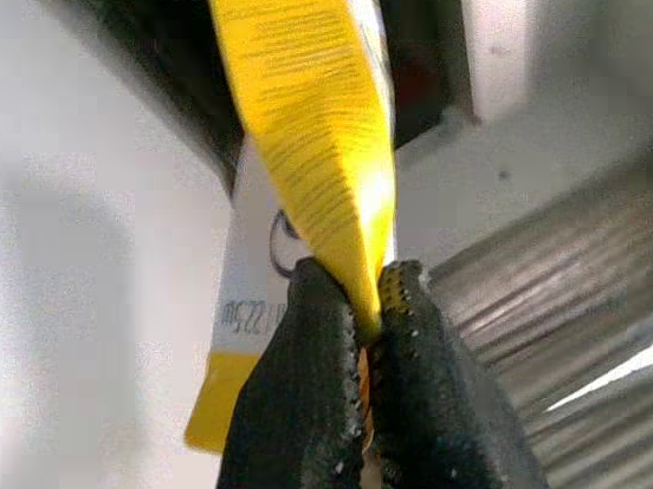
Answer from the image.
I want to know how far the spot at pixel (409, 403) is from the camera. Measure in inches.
2.5in from the camera.
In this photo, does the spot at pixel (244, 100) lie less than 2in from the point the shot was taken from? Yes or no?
no
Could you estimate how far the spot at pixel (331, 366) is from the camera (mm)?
Approximately 65mm.
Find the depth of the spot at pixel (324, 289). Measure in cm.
Estimated at 7.9cm.
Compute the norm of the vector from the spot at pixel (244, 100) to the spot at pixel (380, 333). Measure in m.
Roughly 0.067m.
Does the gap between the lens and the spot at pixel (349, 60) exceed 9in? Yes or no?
no
